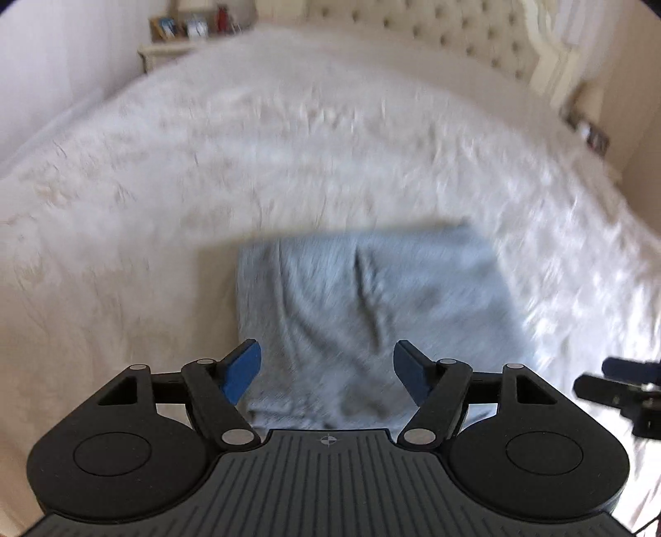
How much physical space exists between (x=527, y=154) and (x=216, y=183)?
0.771m

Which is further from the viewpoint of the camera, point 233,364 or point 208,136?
point 208,136

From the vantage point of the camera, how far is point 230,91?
1.819 feet

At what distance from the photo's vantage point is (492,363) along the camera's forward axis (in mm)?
271

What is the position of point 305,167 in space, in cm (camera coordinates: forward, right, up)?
(41.8, -3.6, 15.5)

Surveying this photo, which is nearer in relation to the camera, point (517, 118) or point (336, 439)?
point (336, 439)

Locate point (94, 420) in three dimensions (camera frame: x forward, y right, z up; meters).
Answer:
(0.054, -0.060, -0.037)

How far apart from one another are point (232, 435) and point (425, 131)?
65.4cm

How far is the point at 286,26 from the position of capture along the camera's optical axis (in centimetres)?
109.7

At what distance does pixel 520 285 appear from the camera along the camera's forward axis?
353 mm

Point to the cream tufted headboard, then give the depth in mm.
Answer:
(454,37), 1159 mm

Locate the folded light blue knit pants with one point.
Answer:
(372, 305)

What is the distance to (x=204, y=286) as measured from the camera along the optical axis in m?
0.278

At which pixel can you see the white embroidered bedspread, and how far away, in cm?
(288, 165), 41.6 cm

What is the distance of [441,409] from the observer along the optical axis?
0.071 metres

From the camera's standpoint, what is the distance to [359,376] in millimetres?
243

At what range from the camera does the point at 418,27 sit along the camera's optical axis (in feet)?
3.884

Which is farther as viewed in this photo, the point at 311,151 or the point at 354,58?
the point at 354,58

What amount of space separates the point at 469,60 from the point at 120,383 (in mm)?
1788

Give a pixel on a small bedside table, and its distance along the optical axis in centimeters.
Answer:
(165, 51), 121.0 centimeters

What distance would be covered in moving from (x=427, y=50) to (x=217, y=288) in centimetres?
148.6
